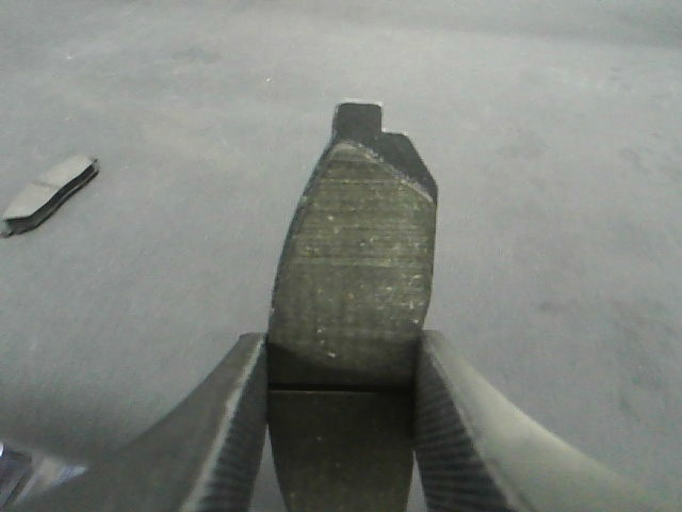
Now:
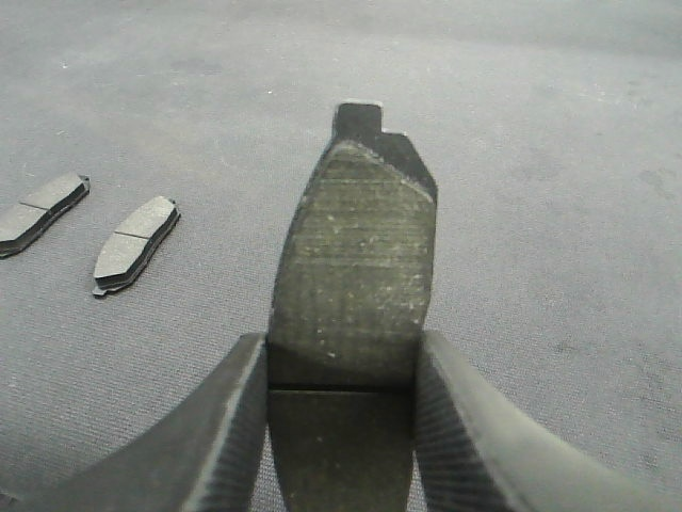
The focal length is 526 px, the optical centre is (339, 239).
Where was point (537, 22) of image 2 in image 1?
[524, 13]
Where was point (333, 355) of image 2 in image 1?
moved
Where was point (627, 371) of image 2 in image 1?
[604, 326]
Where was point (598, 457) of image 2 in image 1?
[577, 400]
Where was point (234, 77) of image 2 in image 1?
[233, 66]
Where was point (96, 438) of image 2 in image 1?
[115, 391]
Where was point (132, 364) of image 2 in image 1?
[146, 326]
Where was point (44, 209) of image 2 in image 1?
[56, 188]
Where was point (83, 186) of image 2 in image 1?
[92, 167]
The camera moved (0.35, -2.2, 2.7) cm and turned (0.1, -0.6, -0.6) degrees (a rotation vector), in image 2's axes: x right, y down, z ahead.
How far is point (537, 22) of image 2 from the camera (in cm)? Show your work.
In image 1: (524, 13)
Lens distortion: small
Corrected for the turn = (524, 13) rotated by (-0.1, 0.6, 0.6) degrees = (532, 15)
Disparity in y = 15 - 22 = -7 px, too small to triangulate
Depth: about 81.4 cm
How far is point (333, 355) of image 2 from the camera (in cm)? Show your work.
In image 1: it moved, so can't triangulate
Depth: about 11.4 cm
